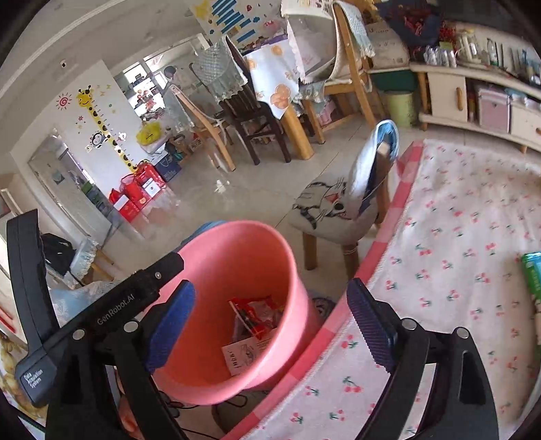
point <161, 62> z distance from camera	332.6 cm
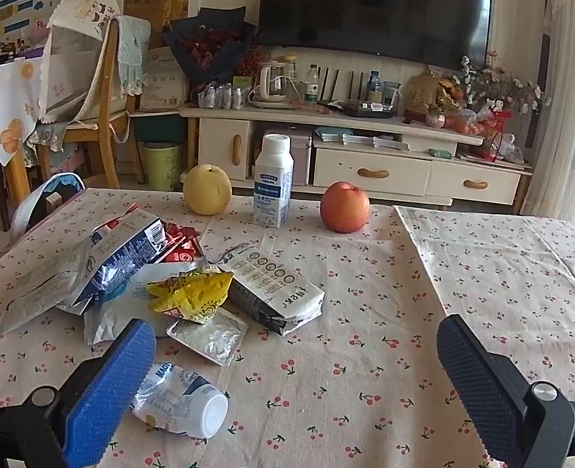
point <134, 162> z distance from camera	175.0 cm
